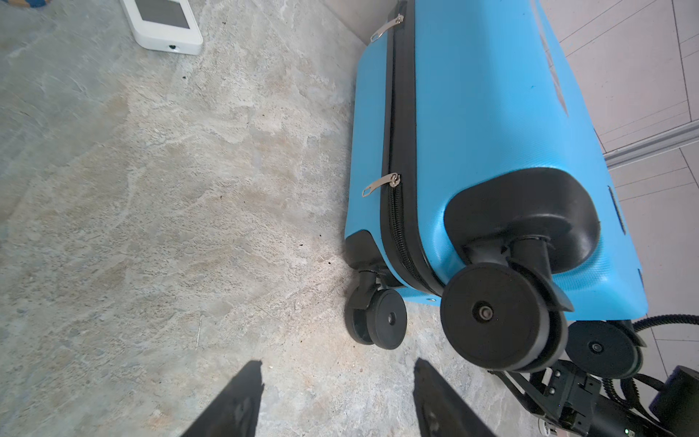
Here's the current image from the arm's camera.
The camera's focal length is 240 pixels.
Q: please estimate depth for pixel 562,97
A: 169 millimetres
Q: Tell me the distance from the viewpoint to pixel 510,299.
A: 123 millimetres
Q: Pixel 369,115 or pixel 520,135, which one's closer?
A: pixel 520,135
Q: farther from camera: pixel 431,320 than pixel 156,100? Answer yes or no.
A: yes
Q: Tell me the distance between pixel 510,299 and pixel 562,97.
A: 144 millimetres
